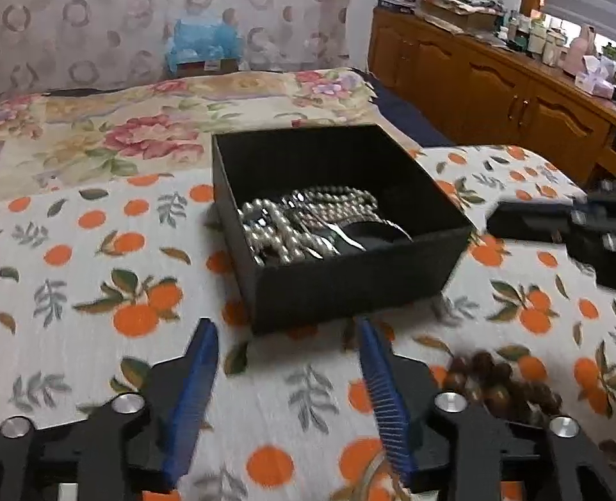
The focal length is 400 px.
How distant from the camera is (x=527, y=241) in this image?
0.165m

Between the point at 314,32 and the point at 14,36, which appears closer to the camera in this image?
the point at 14,36

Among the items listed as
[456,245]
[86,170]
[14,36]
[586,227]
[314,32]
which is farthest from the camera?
[314,32]

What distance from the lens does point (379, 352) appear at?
0.100m

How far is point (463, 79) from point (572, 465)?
71.12 inches

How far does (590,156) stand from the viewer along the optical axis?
1.069 metres

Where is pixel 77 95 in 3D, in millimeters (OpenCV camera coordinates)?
(-785, -522, 1103)

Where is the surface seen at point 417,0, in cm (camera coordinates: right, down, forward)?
(57.7, -126.8, 166.8)

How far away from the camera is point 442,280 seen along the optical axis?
0.773 feet

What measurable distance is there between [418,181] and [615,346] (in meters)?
0.202

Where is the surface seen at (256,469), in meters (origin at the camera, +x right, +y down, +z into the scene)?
(-0.022, 0.099, 0.156)

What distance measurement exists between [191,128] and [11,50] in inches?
52.94

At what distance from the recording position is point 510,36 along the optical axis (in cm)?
147.9

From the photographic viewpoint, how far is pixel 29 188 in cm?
70.4

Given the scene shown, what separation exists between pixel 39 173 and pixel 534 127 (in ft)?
5.296

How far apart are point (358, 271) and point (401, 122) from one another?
43.40 inches

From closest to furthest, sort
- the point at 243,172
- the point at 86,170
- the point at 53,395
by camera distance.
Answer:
the point at 53,395 → the point at 243,172 → the point at 86,170

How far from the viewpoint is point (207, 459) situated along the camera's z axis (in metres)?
0.156

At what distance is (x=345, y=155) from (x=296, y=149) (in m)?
0.040

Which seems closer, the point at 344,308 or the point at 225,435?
the point at 225,435

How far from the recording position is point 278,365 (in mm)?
198

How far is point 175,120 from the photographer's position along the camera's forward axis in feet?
3.448

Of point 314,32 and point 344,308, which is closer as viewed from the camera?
point 344,308
